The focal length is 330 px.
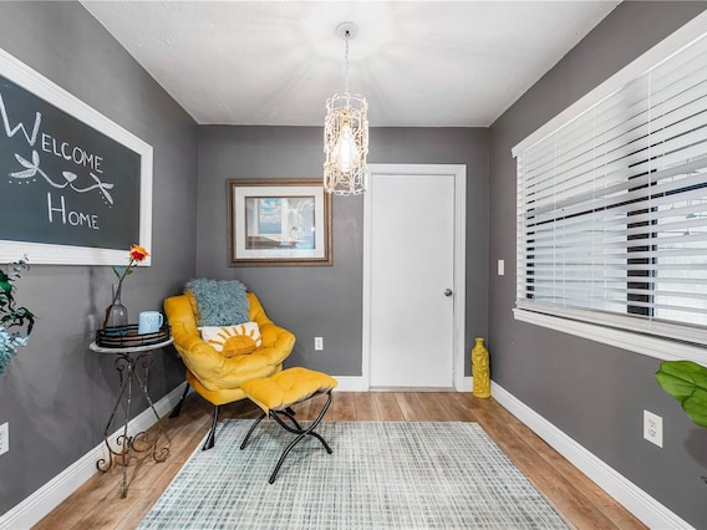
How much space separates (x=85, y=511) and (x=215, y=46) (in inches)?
99.7

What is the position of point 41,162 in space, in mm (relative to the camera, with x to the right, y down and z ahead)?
(-1371, -451, 1399)

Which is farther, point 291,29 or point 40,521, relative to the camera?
point 291,29

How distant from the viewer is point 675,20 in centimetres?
146

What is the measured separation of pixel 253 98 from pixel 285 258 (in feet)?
4.41

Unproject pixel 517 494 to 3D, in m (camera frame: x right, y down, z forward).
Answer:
(0.81, 1.15, 1.71)

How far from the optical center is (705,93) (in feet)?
4.45

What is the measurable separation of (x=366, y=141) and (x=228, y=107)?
5.10 feet

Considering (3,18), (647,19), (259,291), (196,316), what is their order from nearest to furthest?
1. (3,18)
2. (647,19)
3. (196,316)
4. (259,291)

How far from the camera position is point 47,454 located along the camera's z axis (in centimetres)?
146

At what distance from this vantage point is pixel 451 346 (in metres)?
3.18

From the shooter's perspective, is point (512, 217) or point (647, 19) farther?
point (512, 217)

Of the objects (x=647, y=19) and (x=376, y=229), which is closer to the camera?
(x=647, y=19)

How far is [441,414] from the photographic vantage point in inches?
103

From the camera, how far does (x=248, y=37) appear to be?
6.23 ft

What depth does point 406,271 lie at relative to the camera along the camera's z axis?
3.16 m

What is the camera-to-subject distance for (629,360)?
5.49ft

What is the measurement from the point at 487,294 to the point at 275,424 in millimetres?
2157

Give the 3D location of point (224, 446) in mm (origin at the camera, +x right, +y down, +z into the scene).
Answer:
(-813, 1135, 2059)

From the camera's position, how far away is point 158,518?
4.79ft

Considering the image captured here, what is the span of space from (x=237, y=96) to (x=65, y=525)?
2.73 metres

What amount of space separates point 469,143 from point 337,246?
1.57 m

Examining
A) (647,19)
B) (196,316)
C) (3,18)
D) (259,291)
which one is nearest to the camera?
(3,18)
